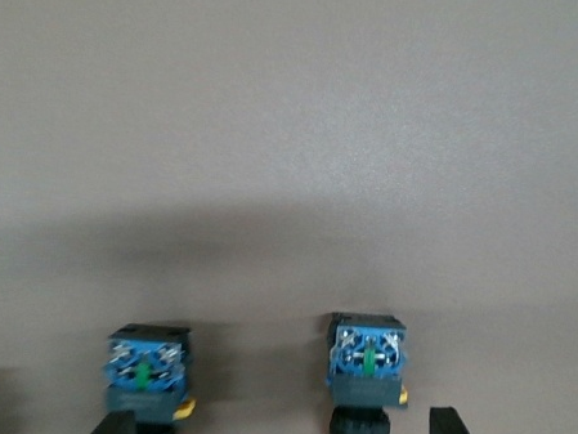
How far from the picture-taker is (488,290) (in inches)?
9.86

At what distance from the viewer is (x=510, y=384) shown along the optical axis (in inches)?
9.95

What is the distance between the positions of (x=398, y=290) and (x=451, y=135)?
0.082 m

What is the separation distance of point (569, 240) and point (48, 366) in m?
0.274

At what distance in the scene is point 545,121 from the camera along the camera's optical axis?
246 mm

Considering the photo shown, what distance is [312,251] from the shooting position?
250mm

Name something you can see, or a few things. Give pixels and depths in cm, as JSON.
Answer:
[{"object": "yellow-capped push-button", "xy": [363, 401], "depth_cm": 22.2}]

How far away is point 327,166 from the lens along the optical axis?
248 millimetres

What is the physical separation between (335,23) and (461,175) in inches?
3.83

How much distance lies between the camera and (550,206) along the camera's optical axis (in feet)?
0.813

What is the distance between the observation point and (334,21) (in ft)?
0.801

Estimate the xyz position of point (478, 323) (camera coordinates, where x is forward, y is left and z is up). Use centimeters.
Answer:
(25.1, -9.8, -5.6)

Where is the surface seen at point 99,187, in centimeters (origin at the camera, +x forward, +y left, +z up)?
(24.9, 9.2, 1.4)

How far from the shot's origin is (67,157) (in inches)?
9.79
